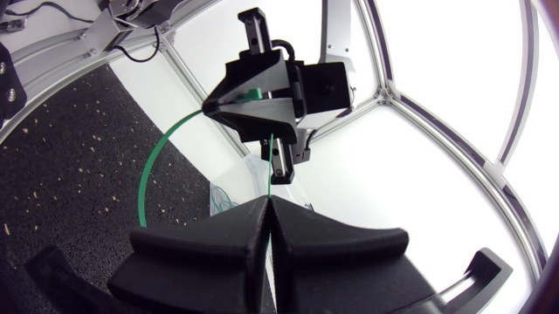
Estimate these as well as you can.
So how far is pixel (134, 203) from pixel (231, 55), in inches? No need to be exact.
~24 in
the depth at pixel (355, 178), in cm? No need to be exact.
~70 cm
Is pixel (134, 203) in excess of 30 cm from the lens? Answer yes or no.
No
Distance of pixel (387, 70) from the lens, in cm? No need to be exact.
~78 cm
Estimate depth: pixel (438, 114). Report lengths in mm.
~575 mm
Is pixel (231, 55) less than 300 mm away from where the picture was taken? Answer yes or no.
No
